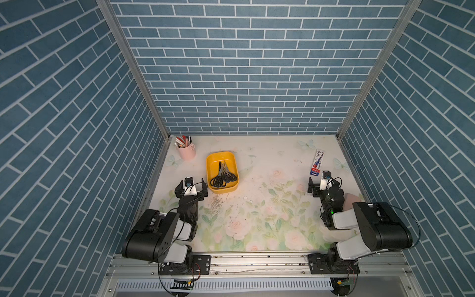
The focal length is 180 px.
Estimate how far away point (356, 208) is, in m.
0.521
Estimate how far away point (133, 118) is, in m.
0.913
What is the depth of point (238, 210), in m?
0.905
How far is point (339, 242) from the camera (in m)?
0.657
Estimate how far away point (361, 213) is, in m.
0.497
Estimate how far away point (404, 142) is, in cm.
76.4
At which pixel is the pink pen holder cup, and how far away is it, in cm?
(187, 153), 106.3 cm
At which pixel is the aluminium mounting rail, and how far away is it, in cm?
(382, 263), 77.6 cm
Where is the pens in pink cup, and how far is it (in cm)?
(183, 141), 106.3 cm
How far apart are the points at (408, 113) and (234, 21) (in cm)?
81.3
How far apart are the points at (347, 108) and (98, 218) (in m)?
1.358
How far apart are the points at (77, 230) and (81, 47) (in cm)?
61.3
